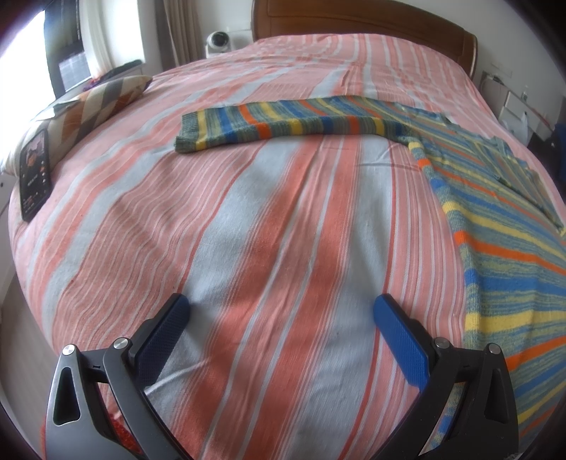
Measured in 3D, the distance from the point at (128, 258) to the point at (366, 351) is 13 cm.
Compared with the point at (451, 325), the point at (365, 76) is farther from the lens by 35 cm.
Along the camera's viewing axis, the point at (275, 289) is 10 cm out.
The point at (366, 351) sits 8 cm from the camera.
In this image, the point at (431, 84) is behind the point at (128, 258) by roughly 52 cm.
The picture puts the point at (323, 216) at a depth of 12 cm.
